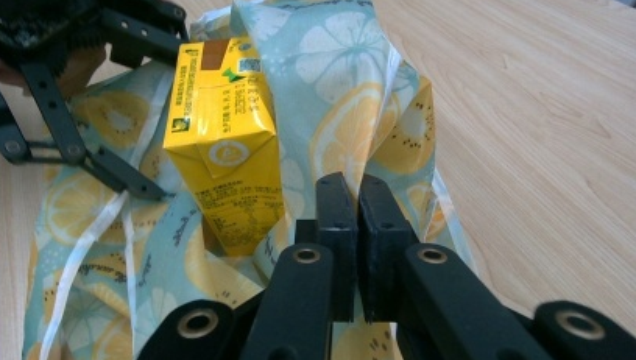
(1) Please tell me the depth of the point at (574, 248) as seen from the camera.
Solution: About 202 mm from the camera.
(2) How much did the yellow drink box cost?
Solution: The photo can't tell me that.
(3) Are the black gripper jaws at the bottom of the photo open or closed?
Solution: They look closed, with their tips pressed close together.
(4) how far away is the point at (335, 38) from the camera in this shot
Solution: Close to 131 mm.
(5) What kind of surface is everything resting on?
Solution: It is a light surface with a wood-grain look.
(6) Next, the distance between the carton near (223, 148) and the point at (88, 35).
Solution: Just about 135 mm.
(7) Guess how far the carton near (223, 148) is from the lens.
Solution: I'd estimate 123 mm.
